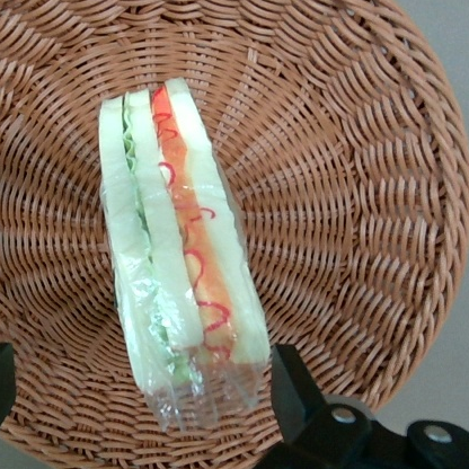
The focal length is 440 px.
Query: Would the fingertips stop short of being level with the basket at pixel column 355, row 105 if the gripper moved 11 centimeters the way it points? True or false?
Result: False
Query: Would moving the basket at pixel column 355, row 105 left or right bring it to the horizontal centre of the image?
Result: left
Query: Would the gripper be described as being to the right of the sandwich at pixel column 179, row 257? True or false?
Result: False
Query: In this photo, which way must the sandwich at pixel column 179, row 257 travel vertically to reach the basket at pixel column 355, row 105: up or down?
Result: up
